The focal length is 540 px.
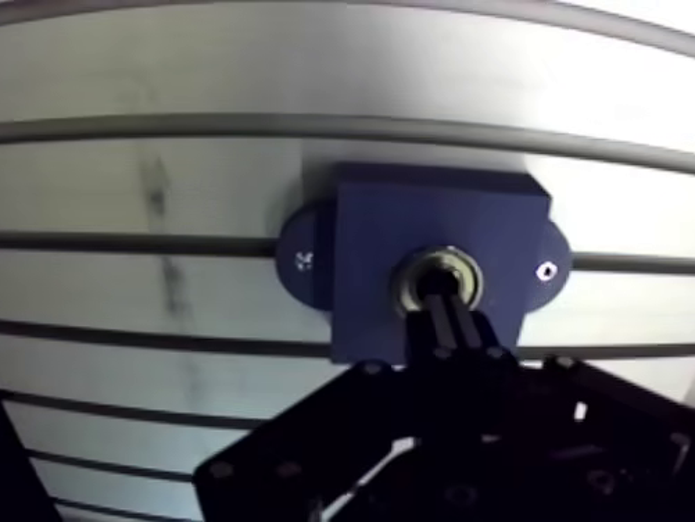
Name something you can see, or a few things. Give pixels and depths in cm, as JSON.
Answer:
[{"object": "housing", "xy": [368, 222], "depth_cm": 17.9}]

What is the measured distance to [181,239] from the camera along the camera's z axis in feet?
0.708

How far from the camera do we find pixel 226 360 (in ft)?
0.781

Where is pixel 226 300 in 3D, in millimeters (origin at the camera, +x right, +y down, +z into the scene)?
(-51, 17, 222)

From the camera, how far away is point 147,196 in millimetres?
199

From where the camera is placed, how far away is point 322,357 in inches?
9.40

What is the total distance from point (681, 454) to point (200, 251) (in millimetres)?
185

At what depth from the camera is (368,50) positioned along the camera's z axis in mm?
174

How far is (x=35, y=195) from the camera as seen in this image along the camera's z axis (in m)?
0.197

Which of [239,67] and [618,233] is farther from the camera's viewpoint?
[618,233]

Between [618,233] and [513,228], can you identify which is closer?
[513,228]

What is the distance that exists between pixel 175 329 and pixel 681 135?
9.27 inches

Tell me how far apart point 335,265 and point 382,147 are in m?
0.048

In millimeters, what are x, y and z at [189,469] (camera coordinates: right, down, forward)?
(-90, 118, 276)

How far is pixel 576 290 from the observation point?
22.1cm

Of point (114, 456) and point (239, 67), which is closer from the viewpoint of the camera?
point (239, 67)

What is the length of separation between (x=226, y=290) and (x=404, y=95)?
107 millimetres

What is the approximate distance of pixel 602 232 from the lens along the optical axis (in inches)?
8.16
